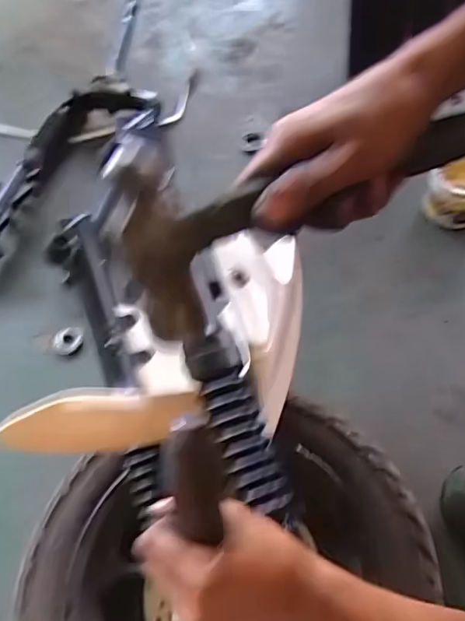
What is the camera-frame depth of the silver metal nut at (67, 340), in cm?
77.8
